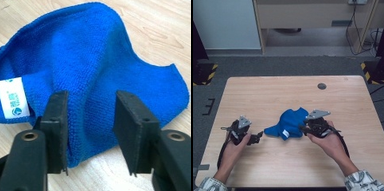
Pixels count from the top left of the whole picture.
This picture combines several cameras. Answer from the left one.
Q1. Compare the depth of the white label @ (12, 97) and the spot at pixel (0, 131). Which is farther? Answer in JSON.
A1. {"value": "spot at pixel (0, 131)"}

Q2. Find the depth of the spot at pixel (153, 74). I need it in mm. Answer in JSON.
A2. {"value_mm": 220}

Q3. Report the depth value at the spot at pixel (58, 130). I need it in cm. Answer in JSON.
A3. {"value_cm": 7.1}

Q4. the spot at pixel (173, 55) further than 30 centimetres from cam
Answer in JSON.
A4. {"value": false}

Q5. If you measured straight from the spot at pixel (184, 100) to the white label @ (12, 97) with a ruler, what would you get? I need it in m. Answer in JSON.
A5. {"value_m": 0.164}

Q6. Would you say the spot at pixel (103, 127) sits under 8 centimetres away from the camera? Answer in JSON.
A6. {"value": false}

